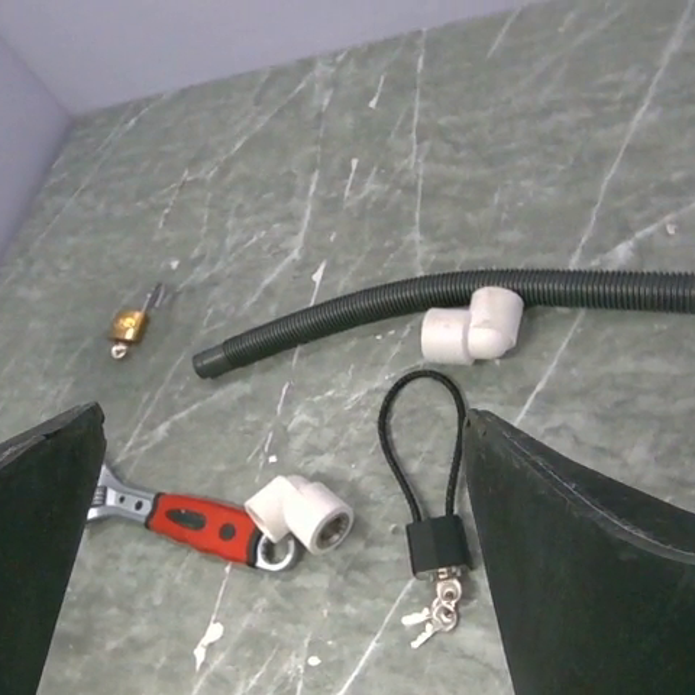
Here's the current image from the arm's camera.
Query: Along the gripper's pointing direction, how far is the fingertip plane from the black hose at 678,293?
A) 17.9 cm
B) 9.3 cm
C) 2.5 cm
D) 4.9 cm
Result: A)
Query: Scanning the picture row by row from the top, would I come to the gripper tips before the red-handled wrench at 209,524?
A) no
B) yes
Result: B)
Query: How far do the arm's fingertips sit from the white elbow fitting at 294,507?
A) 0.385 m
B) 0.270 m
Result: B)
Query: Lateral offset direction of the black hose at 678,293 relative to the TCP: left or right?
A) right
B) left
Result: A)
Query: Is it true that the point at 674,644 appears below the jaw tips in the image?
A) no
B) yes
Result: B)
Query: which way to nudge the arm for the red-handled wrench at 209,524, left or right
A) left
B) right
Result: A)
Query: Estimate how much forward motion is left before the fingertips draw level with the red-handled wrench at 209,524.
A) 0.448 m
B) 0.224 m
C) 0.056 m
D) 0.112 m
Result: D)
